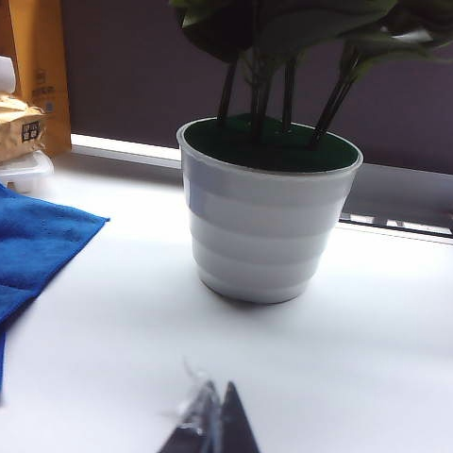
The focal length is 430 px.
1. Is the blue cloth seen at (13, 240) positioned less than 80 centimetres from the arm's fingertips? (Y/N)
Y.
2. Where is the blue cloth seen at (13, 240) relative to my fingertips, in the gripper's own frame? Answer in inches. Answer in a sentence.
The hand-frame displacement from the fingertips to the blue cloth seen at (13, 240) is 9.4 inches left, 5.5 inches down and 11.9 inches forward.
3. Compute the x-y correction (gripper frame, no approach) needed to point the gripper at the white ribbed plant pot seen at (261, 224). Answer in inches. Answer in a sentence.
Aligning the claw with the white ribbed plant pot seen at (261, 224) in gripper coordinates takes 0.3 inches right and 3.2 inches down.
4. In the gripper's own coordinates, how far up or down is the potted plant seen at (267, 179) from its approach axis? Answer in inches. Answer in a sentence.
The up/down move of the end effector in its own frame that lines it up with the potted plant seen at (267, 179) is 1.6 inches down.
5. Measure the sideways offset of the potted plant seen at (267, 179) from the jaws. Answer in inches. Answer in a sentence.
I need to move sideways to line up with the potted plant seen at (267, 179), and the move is 0.5 inches right.
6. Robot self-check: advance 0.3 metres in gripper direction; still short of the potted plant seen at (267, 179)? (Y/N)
N.
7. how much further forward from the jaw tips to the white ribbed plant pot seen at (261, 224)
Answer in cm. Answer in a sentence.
Measured along the approach axis, the fingertips are short of the white ribbed plant pot seen at (261, 224) by 22.9 centimetres.
